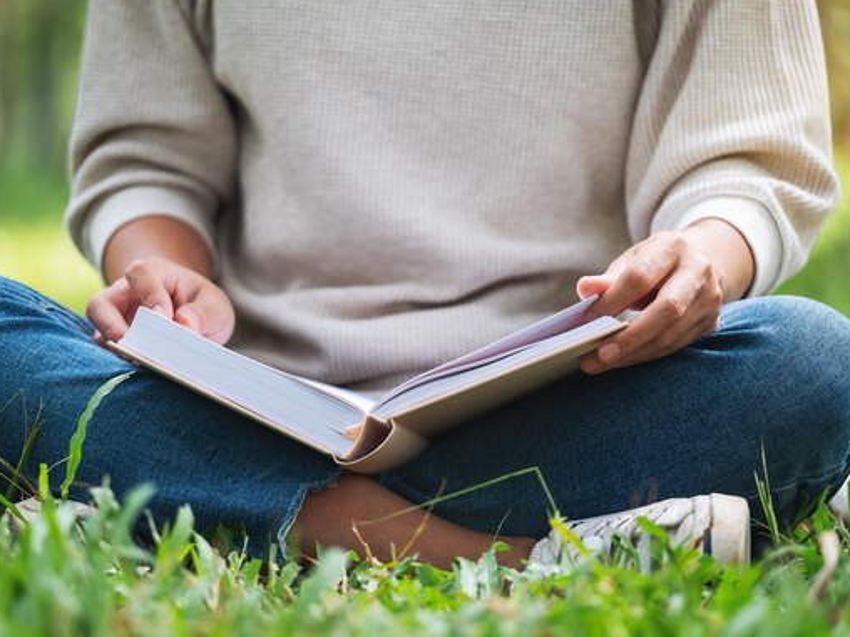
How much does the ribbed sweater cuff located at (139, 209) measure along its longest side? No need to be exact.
It's about 0.1 metres long.
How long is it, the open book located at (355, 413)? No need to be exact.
0.3 metres.
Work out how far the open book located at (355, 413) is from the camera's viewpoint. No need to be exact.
1.5 metres or so.
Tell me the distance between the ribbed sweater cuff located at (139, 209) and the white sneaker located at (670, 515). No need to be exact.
Roughly 0.6 metres in a straight line.
